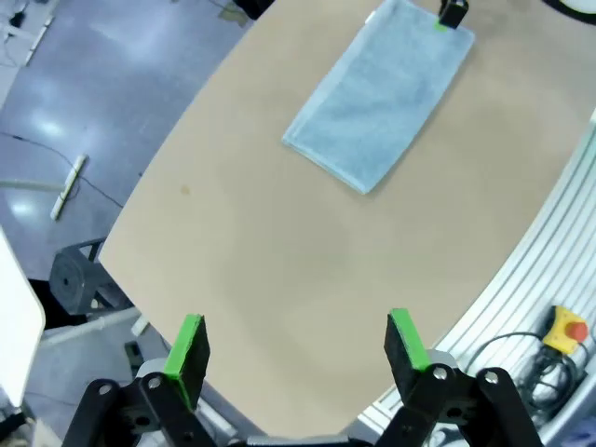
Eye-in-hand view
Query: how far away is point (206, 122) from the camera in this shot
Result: 582 mm, roughly.
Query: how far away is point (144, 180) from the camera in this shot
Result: 617 mm, roughly.
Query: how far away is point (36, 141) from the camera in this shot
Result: 1911 mm, roughly.
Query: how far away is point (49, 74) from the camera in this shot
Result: 1897 mm, roughly.
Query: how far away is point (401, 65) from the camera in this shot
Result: 493 mm, roughly.
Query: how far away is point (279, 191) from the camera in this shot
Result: 549 mm, roughly.
